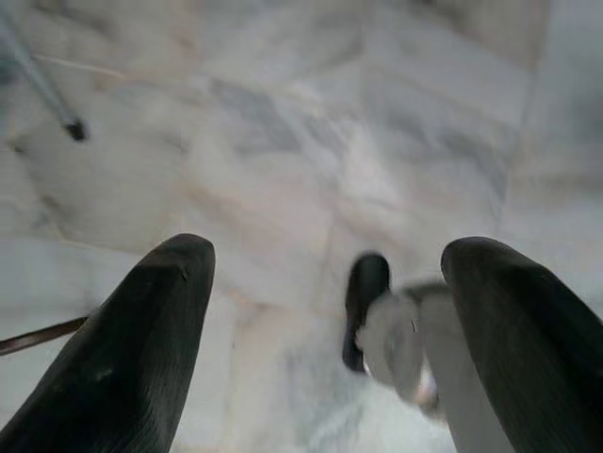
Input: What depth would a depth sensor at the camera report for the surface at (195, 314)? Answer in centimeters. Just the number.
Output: 8
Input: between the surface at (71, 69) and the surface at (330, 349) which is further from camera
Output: surface at (71, 69)
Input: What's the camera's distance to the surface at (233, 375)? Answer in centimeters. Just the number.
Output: 63
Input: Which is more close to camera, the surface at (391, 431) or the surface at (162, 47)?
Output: surface at (391, 431)
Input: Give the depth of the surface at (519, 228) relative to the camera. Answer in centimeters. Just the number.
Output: 66
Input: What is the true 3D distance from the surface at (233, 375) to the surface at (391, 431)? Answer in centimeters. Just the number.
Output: 28
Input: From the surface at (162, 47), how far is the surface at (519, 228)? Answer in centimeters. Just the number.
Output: 75
